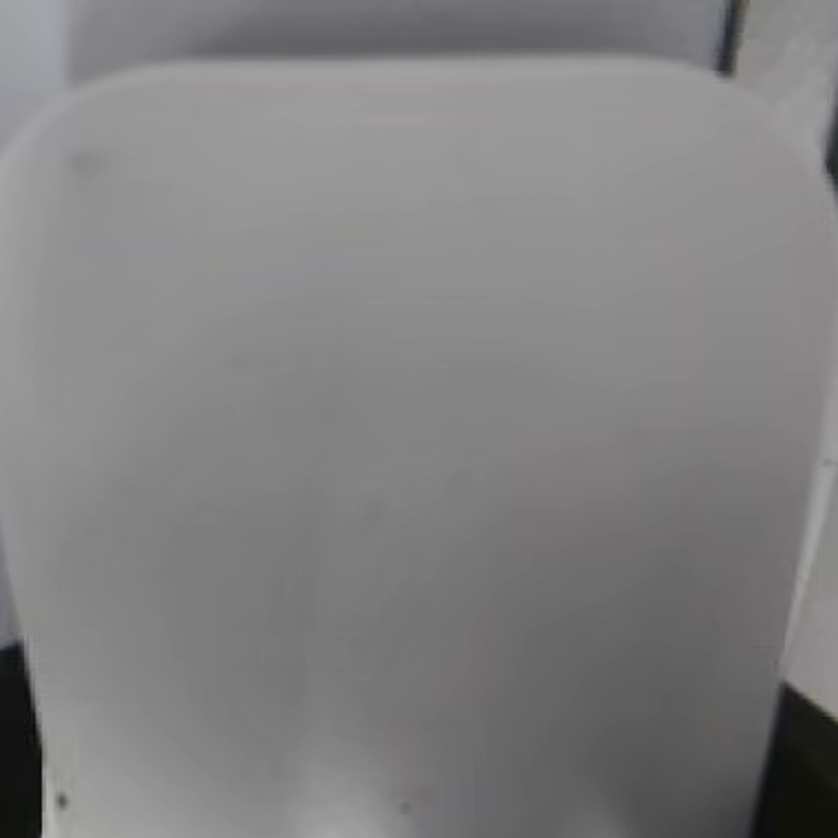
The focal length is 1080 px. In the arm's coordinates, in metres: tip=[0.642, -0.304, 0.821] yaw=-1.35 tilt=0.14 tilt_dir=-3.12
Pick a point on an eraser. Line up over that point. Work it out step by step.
Eraser: pixel (404, 508)
Where the gripper would land: (354, 716)
Gap right in the image ≈ 0.003 m
Gap up in the image ≈ 0.038 m
Image right, in the arm's axes = (cos(yaw), sin(yaw)) = (cos(-1.35), sin(-1.35)) = (0.219, -0.976)
Image up, in the arm's axes = (-sin(yaw), cos(yaw)) = (0.976, 0.219)
Move = gap right × image right + gap up × image up = 0.003 × (0.219, -0.976) + 0.038 × (0.976, 0.219) = (0.038, 0.005) m
Goal = tip + move = (0.642, -0.304) + (0.038, 0.005) = (0.680, -0.299) m
Distance to move = √(0.038² + 0.005²) = 0.038 m
Already lined up (within 0.02 m)? 0.038 ≥ 0.02, so no
